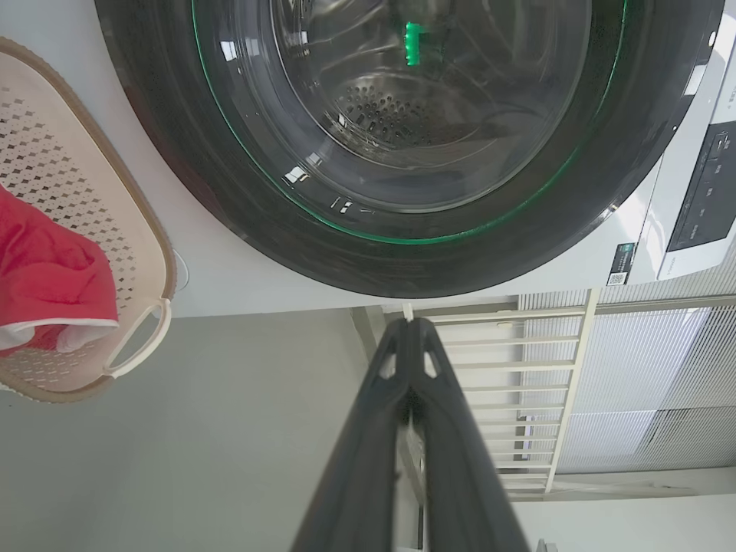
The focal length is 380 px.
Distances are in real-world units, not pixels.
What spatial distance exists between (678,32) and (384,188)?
0.295 meters

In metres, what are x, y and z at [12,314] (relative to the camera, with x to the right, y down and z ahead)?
(-0.260, 0.029, 0.290)

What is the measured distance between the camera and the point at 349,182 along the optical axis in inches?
17.27

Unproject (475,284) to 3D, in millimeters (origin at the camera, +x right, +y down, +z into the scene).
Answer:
(123, 10, 416)

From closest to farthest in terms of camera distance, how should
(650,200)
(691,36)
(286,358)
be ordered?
(691,36), (650,200), (286,358)

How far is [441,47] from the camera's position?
14.35 inches

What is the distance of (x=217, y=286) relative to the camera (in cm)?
50.9

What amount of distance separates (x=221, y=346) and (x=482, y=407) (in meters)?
1.495

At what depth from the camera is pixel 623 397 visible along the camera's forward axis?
1.729m

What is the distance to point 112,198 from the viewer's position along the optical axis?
1.454 feet

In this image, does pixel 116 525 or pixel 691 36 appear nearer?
pixel 691 36

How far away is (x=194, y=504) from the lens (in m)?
0.717

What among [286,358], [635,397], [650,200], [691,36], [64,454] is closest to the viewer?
[691,36]

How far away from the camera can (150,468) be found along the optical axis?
62.3 cm

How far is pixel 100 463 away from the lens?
1.755 feet

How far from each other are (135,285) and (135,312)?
1.32 inches

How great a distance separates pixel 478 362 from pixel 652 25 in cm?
163.1

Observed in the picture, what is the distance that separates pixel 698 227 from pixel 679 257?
0.037 metres

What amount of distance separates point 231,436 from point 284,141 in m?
0.709

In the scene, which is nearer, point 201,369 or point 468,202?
point 468,202

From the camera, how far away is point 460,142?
40.1 cm

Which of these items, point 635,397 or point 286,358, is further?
point 635,397

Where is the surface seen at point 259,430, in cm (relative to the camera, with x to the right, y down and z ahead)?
(-27.7, 39.9, 97.6)
